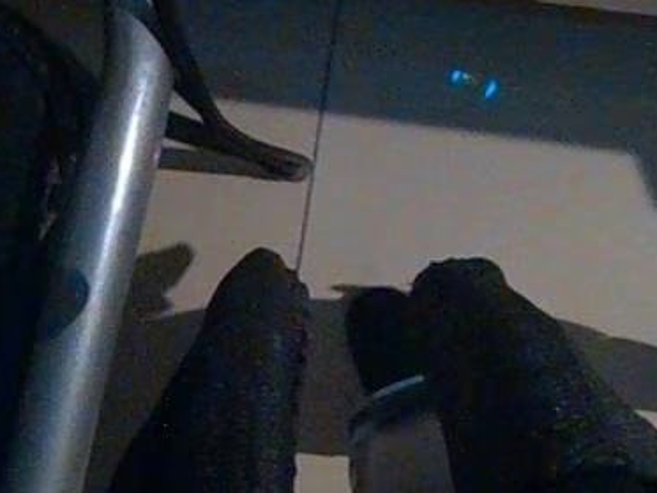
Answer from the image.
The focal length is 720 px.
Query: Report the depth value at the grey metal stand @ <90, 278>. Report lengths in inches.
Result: 9.2in.
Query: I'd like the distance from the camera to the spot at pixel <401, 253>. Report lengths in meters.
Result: 0.636m.
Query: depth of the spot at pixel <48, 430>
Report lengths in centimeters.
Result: 22.7cm.
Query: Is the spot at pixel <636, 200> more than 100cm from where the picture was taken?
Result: Nope.
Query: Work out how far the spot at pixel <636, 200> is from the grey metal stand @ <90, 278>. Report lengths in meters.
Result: 0.525m.
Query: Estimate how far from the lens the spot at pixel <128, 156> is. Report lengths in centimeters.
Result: 24.1cm.
